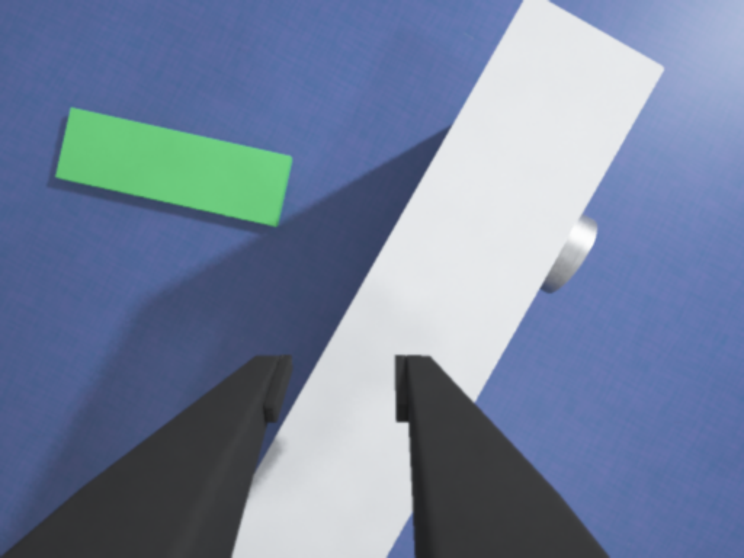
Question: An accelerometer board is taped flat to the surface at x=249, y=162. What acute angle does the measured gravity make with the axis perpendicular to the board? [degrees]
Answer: 0°

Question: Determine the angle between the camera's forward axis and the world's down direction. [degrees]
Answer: 0°

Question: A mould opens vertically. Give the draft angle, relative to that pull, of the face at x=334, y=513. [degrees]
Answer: 90°

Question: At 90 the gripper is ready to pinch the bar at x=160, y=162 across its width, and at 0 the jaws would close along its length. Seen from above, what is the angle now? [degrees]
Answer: 13°

